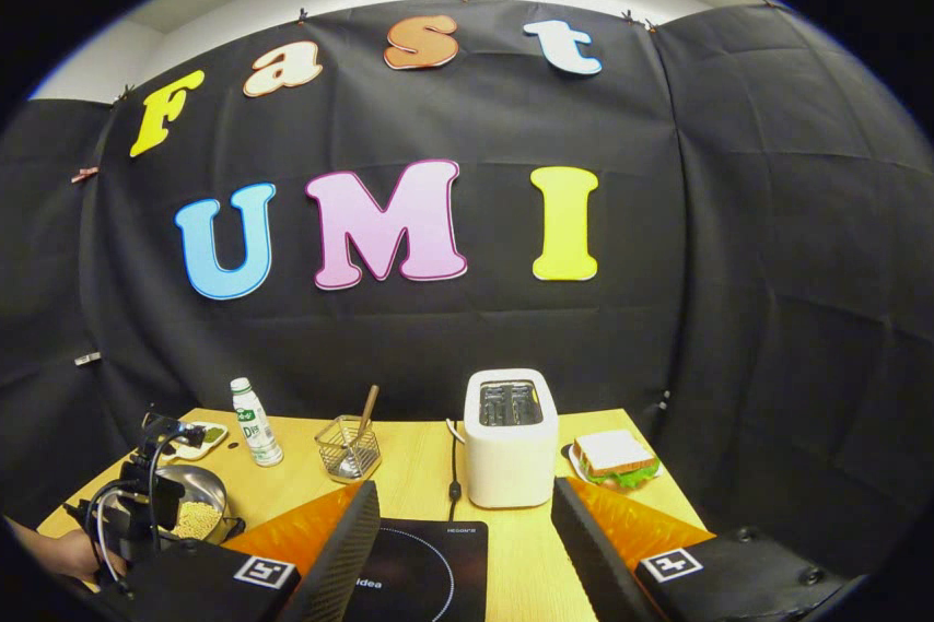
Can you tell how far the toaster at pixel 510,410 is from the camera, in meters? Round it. 0.49 meters or so.
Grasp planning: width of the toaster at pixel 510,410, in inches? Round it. Best guess: 5 inches.
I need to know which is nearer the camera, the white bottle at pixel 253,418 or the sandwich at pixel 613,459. The nearer one is the sandwich.
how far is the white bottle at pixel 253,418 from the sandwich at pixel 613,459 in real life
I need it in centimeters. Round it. Estimated: 63 centimeters.
